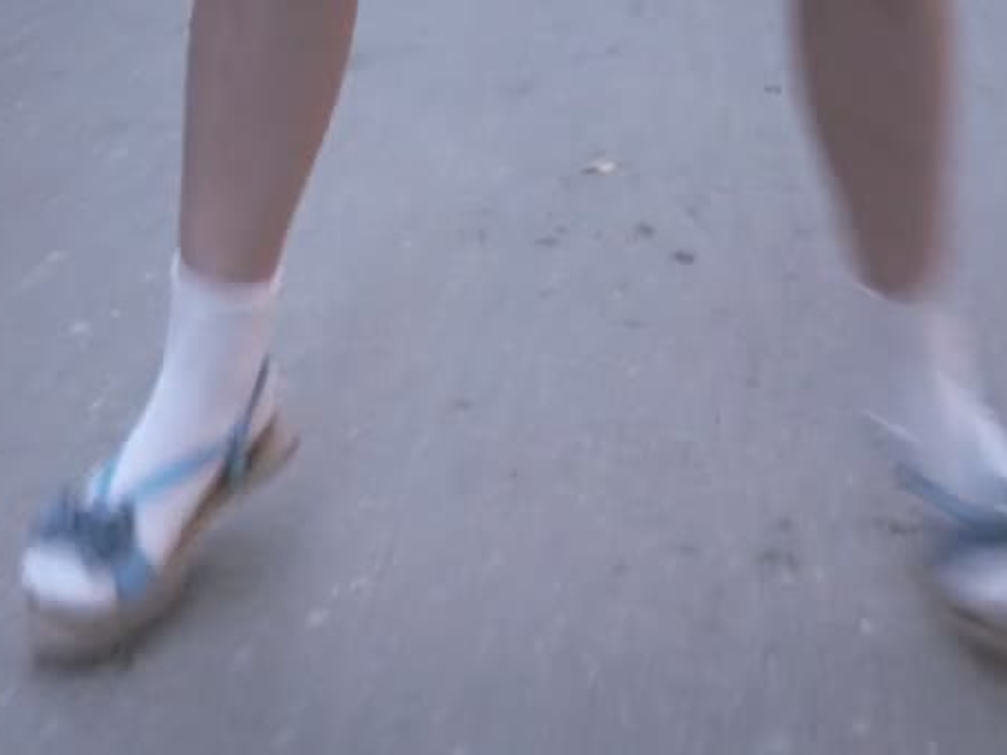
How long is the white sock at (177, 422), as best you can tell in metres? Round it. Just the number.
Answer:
0.2
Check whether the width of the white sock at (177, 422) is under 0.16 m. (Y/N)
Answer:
Y.
